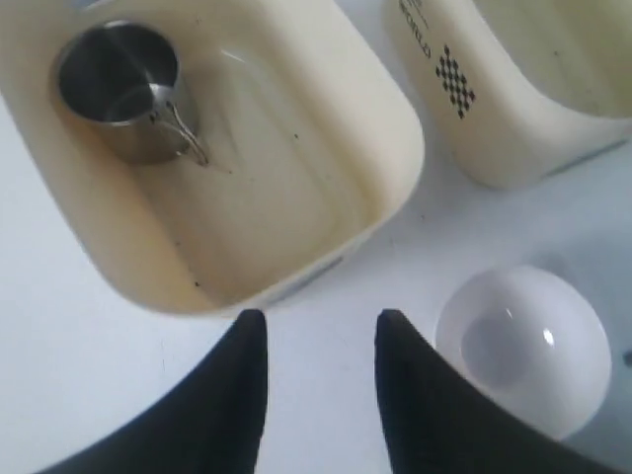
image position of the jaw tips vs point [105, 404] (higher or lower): Higher.
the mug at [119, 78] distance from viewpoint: 37.5 cm.
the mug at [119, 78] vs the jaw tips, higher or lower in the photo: Higher.
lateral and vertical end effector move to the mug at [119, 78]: Left 15.1 cm, up 3.8 cm.
